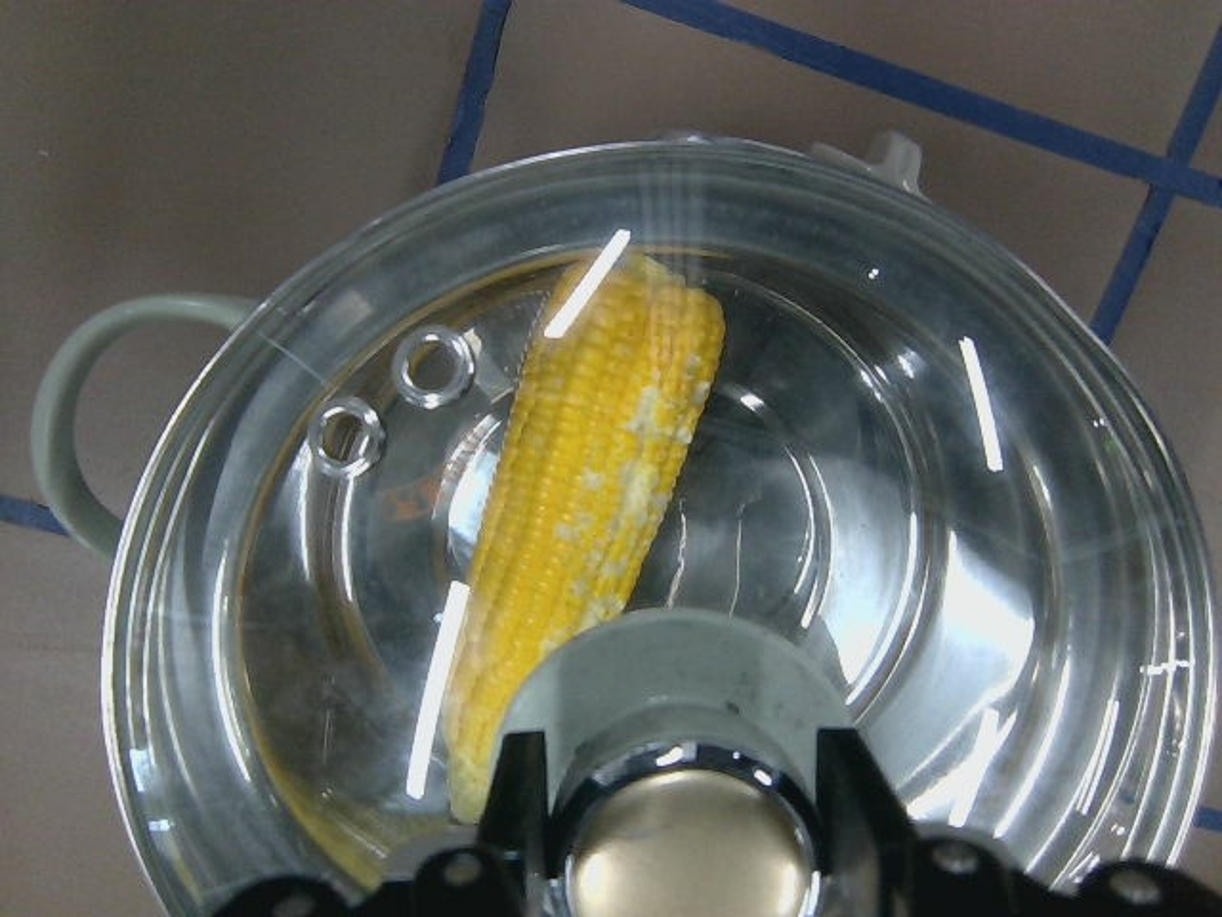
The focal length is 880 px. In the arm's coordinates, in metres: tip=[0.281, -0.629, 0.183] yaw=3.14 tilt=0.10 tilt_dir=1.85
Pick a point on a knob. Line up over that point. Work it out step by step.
Knob: at (678, 864)
Spot straight below the gripper: (682, 784)
Offset right in the image ≈ -0.002 m
Offset up in the image ≈ 0.001 m
Image right, in the arm's axes = (cos(yaw), sin(yaw)) = (cos(3.14), sin(3.14)) = (-1.000, 0.002)
Image up, in the arm's axes = (-sin(yaw), cos(yaw)) = (-0.002, -1.000)
Move = offset right · image right + offset up · image up = -0.002 · (-1.000, 0.002) + 0.001 · (-0.002, -1.000) = (0.002, -0.001) m
Goal = tip + move = (0.281, -0.629) + (0.002, -0.001) = (0.283, -0.630) m
Length of the move = √(0.002² + (-0.001)²) = 0.002 m
Lined up already (within 0.02 m)? 0.002 < 0.02, so yes
